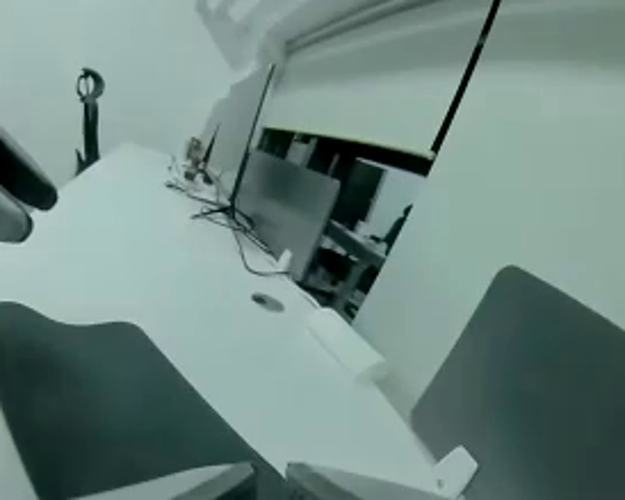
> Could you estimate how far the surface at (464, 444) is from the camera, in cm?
34.1 centimeters
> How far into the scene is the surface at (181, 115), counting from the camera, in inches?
112.8 inches
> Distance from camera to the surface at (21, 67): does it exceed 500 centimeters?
no
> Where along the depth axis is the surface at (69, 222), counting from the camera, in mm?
621 millimeters
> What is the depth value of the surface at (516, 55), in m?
0.746 meters
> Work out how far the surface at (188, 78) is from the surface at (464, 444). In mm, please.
3268 millimeters
